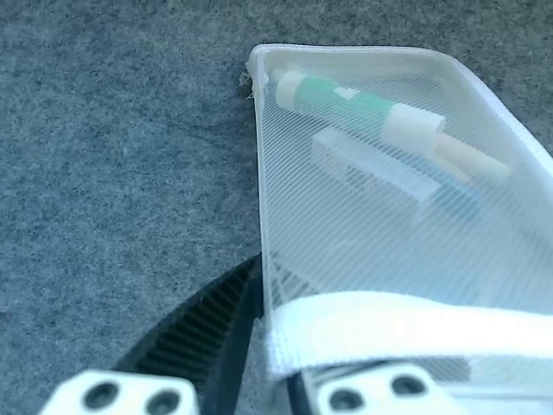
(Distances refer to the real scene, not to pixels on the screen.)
Any idea how far the spot at pixel (405, 89) is from the spot at pixel (54, 290)?
24.6 cm.

how far is the spot at pixel (136, 139) from the spot at pixel (190, 191) in real life
4.9 cm.

How far from the camera would you say the spot at pixel (226, 78) is?
25.5 cm.

How far off is the spot at pixel (84, 51) from whoever took this picture?
25.9 cm.

How far does the camera sit from the spot at pixel (75, 232)?
23.5 cm.

